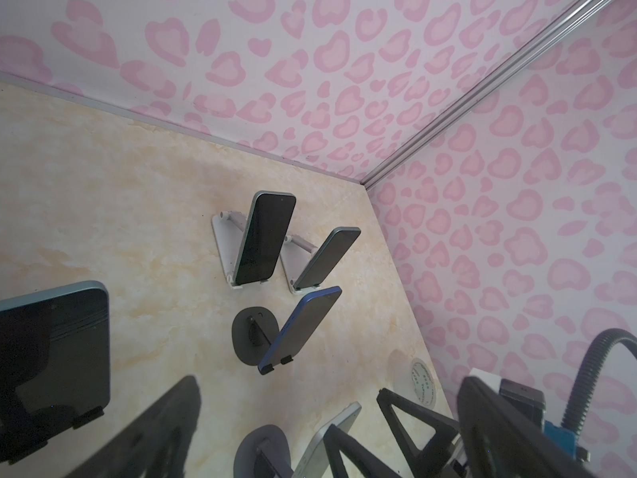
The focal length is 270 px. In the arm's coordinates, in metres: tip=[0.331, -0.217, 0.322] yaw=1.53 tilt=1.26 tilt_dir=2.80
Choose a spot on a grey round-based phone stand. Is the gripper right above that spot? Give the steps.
Grey round-based phone stand: at (254, 324)
Going straight down, the gripper lands at: (128, 439)
Error right in the picture ≈ 0.111 m
Error up in the picture ≈ 0.141 m
Picture right, in the arm's axes = (cos(yaw), sin(yaw)) = (cos(1.53), sin(1.53)) = (0.041, 0.999)
Picture up, in the arm's axes = (-sin(yaw), cos(yaw)) = (-0.999, 0.041)
Move = error right * picture right + error up * picture up = 0.111 * (0.041, 0.999) + 0.141 * (-0.999, 0.041) = (-0.136, 0.117) m
Goal = tip + move = (0.331, -0.217) + (-0.136, 0.117) = (0.195, -0.100) m
Distance to move = sqrt((-0.136)^2 + 0.117^2) = 0.179 m
Lined up (within 0.02 m)? 0.179 >= 0.02, so no
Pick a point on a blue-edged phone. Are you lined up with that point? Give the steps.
Blue-edged phone: at (318, 301)
Going straight down, the gripper lands at: (128, 439)
Error right in the picture ≈ 0.117 m
Error up in the picture ≈ 0.126 m
Picture right, in the arm's axes = (cos(yaw), sin(yaw)) = (cos(1.53), sin(1.53)) = (0.041, 0.999)
Picture up, in the arm's axes = (-sin(yaw), cos(yaw)) = (-0.999, 0.041)
Move = error right * picture right + error up * picture up = 0.117 * (0.041, 0.999) + 0.126 * (-0.999, 0.041) = (-0.121, 0.122) m
Goal = tip + move = (0.331, -0.217) + (-0.121, 0.122) = (0.210, -0.095) m
Distance to move = sqrt((-0.121)^2 + 0.122^2) = 0.172 m
Lined up (within 0.02 m)? 0.172 >= 0.02, so no
